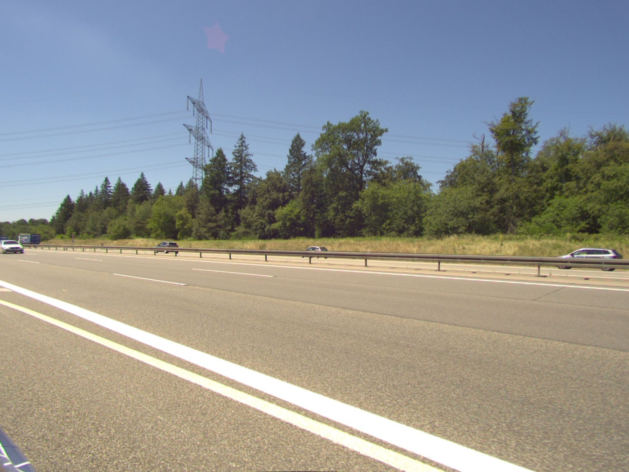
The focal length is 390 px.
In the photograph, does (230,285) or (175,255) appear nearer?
(230,285)

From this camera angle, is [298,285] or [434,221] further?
[434,221]

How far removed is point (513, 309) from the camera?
8005mm

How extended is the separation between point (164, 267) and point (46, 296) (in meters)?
10.8

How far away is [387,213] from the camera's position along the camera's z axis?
69863 mm

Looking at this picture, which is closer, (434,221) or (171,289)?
(171,289)

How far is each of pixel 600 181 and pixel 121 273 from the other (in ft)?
203

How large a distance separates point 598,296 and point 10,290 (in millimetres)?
15875

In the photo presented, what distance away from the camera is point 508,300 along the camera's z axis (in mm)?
9209

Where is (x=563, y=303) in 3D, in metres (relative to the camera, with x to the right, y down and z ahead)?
(5.38, 1.43, 8.66)

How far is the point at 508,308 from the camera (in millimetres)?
8111

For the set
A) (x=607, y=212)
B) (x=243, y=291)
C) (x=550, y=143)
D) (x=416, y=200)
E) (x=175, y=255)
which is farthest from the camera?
(x=550, y=143)

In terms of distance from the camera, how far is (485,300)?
9.09 meters

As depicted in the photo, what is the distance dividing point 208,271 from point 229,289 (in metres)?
6.74

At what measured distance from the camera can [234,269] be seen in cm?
1910

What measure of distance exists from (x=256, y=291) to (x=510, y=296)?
21.5ft

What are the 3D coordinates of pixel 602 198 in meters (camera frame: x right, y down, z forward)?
(37.32, -4.71, 52.09)

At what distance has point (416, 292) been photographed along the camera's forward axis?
10773 mm

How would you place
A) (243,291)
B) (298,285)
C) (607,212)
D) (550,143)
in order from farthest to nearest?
(550,143)
(607,212)
(298,285)
(243,291)

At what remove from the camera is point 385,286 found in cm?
1181

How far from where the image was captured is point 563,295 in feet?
32.0

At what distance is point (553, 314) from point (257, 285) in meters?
7.83

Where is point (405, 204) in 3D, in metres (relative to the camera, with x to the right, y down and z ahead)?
(15.96, -5.36, 69.39)
